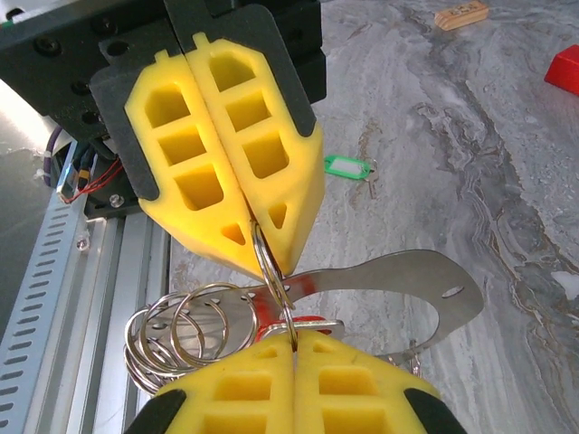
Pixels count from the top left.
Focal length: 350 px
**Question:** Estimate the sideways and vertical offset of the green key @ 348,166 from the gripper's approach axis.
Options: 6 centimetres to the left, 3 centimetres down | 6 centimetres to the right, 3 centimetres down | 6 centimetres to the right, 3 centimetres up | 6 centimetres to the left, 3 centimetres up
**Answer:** 6 centimetres to the right, 3 centimetres down

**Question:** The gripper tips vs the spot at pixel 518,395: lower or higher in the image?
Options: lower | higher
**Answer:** higher

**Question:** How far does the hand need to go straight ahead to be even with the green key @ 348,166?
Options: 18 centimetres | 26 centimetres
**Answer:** 26 centimetres

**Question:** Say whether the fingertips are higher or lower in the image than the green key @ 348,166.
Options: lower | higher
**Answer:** lower

